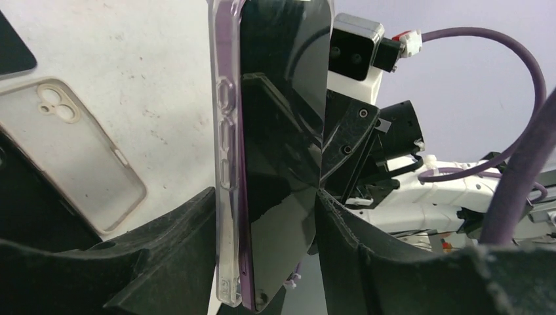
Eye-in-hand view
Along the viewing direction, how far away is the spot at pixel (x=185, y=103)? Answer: 0.46 m
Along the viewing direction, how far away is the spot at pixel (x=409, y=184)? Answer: 0.36 m
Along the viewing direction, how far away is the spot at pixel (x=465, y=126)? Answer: 0.72 m
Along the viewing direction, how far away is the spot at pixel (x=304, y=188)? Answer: 0.14 m
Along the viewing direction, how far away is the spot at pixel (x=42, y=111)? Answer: 0.26 m
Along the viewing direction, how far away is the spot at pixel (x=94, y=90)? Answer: 0.31 m
